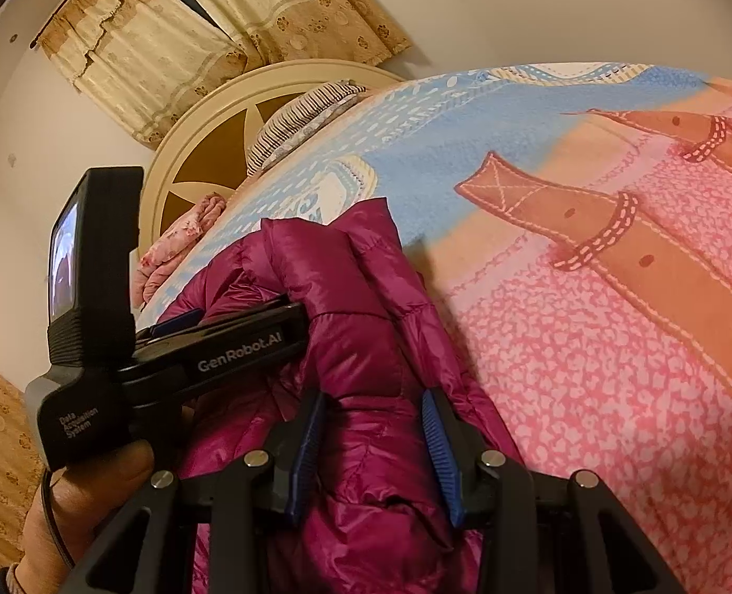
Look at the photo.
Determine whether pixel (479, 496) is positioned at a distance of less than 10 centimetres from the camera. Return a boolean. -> true
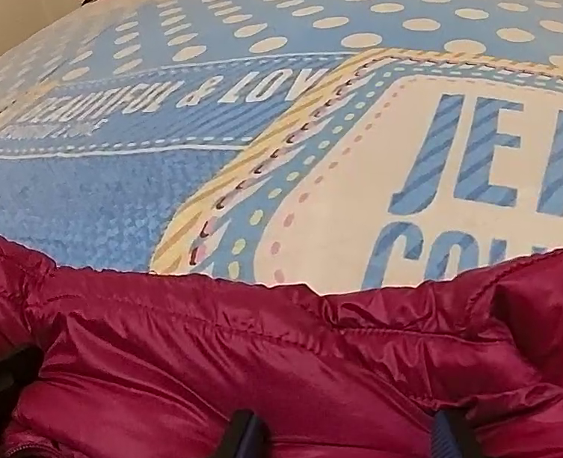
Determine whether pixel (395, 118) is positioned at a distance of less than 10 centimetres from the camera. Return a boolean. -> false
